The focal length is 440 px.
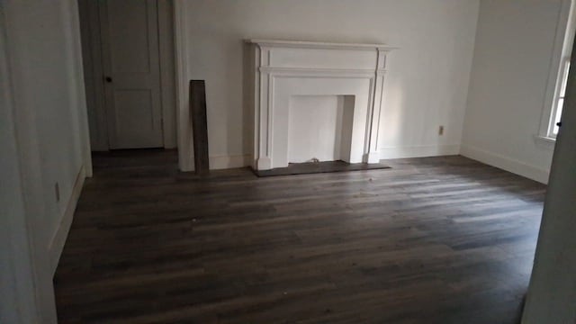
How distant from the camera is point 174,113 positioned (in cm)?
593

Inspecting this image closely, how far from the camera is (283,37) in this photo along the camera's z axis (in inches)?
193

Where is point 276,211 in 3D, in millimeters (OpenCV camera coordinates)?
(-95, 420, 3686)

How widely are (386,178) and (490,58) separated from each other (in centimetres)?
217

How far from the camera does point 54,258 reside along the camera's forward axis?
2.61 metres

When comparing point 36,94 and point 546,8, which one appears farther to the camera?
point 546,8

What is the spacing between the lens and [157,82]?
5.75 m

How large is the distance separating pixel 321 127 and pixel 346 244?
244cm

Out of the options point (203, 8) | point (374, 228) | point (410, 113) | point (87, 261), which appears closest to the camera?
point (87, 261)

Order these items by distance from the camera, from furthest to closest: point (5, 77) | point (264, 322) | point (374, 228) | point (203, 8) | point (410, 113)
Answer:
point (410, 113), point (203, 8), point (374, 228), point (264, 322), point (5, 77)

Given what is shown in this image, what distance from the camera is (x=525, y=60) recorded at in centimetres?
498

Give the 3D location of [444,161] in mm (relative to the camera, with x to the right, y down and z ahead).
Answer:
(2015, -6, 5656)

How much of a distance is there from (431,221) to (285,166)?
196cm

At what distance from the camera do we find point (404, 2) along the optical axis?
17.4 feet

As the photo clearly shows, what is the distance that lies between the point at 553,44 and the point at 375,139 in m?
2.13

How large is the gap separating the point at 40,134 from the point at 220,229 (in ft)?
4.52

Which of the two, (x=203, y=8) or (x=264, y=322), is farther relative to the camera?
(x=203, y=8)

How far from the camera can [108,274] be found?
257 centimetres

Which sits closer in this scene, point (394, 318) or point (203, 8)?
point (394, 318)

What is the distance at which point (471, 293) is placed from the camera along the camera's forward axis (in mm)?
2502

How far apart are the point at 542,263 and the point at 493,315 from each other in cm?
195

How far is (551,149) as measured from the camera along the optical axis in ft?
15.5

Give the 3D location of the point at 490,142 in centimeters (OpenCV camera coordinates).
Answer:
(257, -25, 555)
